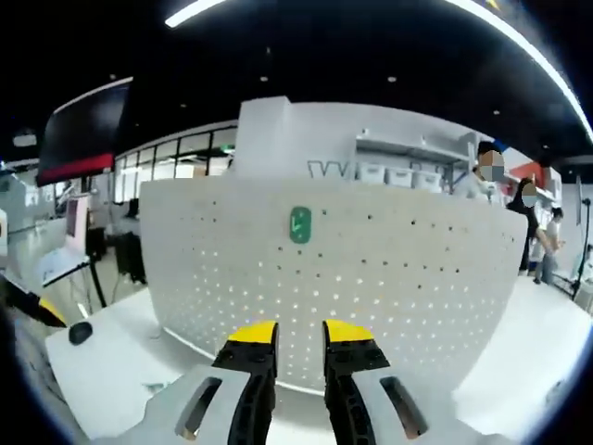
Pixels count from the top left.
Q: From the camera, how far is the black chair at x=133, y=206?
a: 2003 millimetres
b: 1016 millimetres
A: a
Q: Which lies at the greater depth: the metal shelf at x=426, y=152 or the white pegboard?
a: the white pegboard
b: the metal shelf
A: b
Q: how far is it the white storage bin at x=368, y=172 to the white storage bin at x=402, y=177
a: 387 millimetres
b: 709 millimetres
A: a
